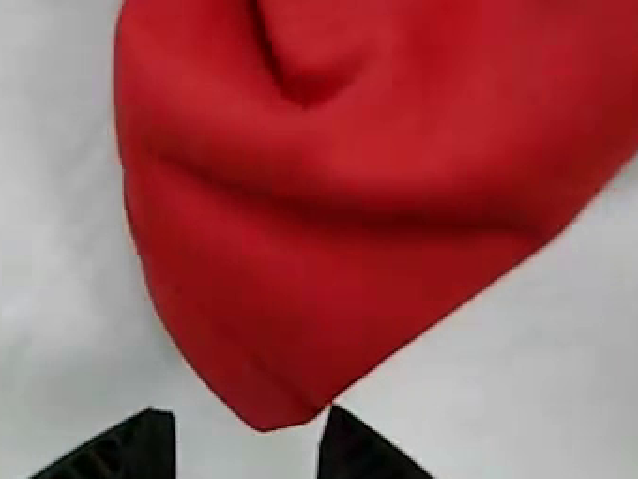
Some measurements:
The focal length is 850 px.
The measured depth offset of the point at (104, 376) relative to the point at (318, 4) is 3.7 centimeters.
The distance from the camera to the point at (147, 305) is 15.8 centimeters.
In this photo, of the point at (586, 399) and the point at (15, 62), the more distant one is the point at (586, 399).
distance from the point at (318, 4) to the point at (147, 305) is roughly 6.4 centimeters
